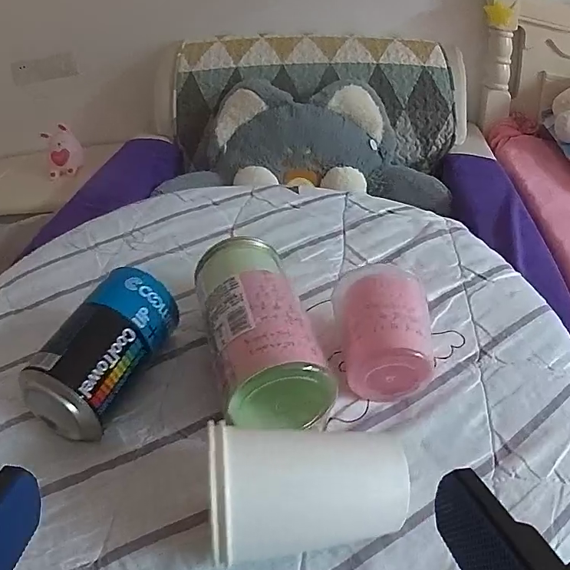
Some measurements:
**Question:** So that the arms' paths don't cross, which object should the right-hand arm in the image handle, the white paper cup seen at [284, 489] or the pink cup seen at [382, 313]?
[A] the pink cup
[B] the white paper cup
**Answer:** [A] the pink cup

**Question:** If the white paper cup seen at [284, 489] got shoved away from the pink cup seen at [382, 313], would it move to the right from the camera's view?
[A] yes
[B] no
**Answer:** [B] no

